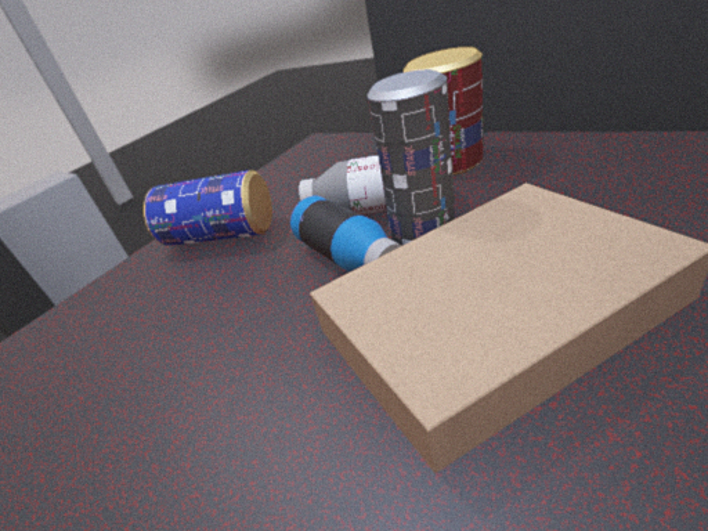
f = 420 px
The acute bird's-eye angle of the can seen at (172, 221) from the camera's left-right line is 7 deg.
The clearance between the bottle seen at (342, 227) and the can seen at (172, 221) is 5 cm.
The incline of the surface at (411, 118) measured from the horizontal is 90 deg.
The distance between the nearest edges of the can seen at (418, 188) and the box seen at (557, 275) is 1 cm.
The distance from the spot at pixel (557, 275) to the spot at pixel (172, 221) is 35 cm.
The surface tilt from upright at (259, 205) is 0 deg.
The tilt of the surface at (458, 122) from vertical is 0 deg.
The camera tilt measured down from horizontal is 35 deg.
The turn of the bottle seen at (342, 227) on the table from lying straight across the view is 53 deg.
